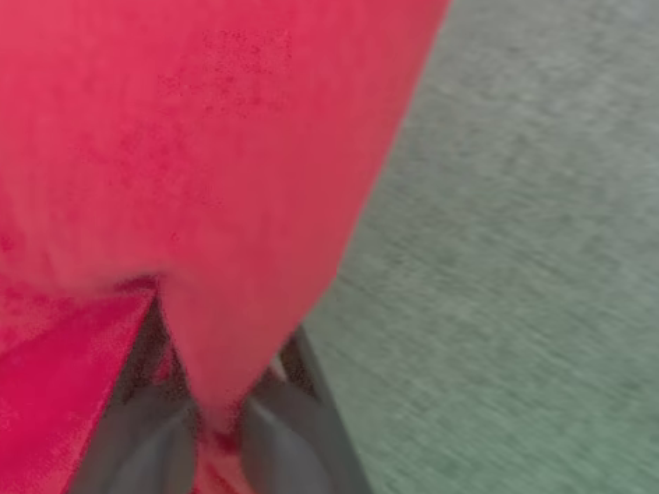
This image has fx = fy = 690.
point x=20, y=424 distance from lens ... 12.0 centimetres.
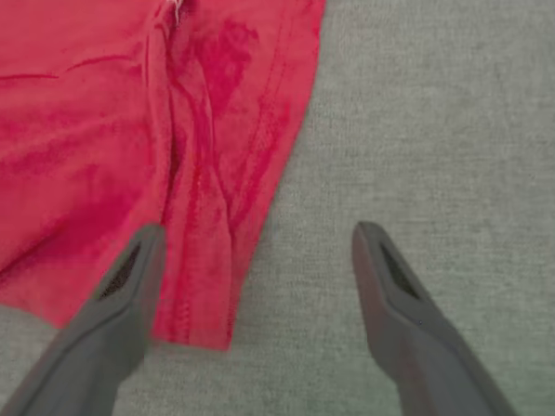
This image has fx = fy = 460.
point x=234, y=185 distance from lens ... 16.8 centimetres.
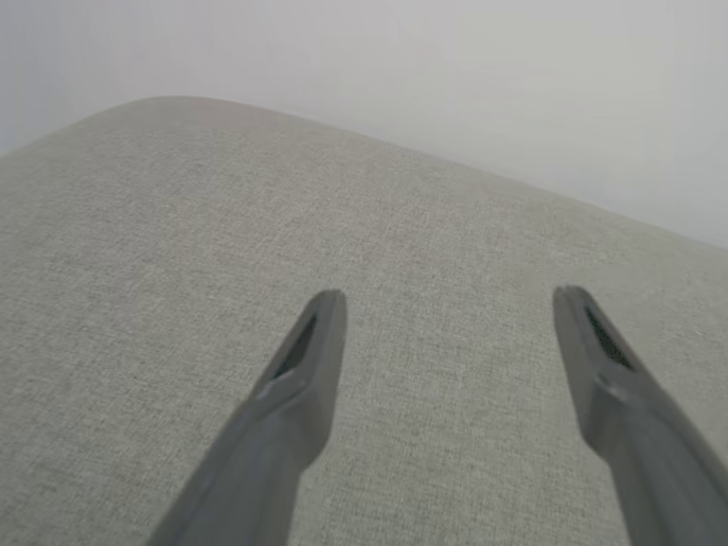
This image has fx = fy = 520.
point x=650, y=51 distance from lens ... 47.0 centimetres.
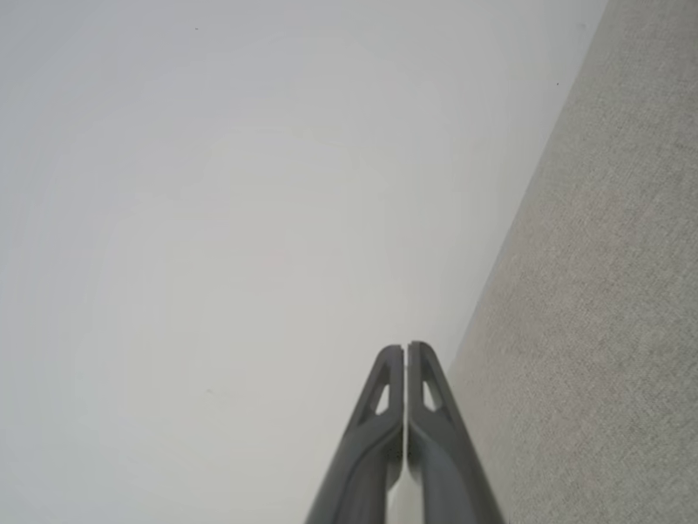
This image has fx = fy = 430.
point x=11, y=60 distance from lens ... 49.3 centimetres.
